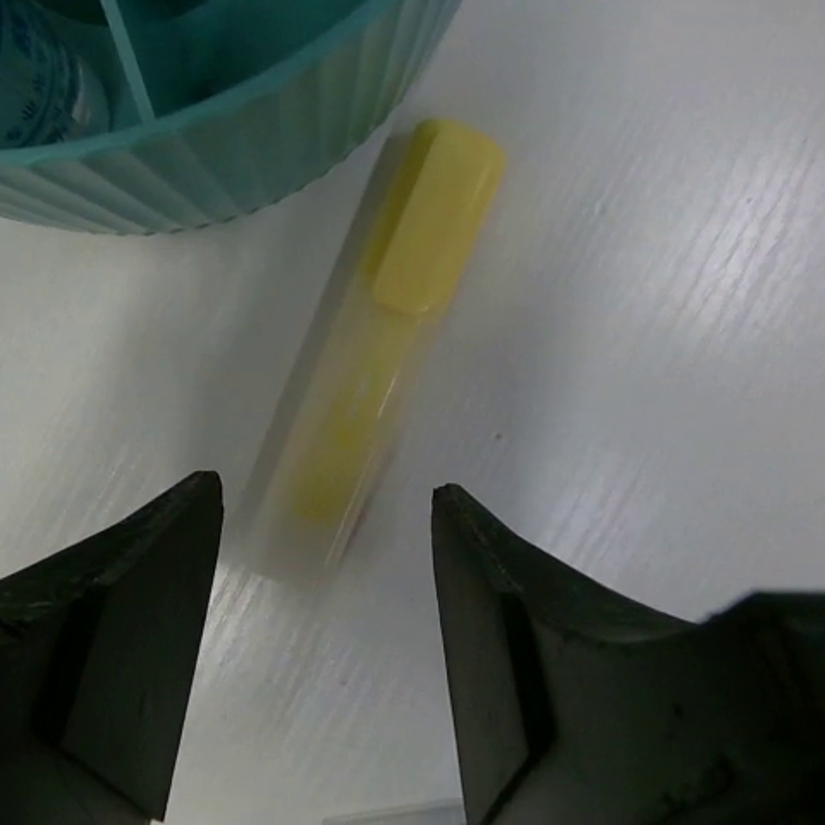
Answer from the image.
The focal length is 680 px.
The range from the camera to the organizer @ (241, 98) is 7.7cm.
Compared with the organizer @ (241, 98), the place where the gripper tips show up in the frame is lower.
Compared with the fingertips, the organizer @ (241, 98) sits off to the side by 0.6cm left.
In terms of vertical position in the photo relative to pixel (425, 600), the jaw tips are further up.
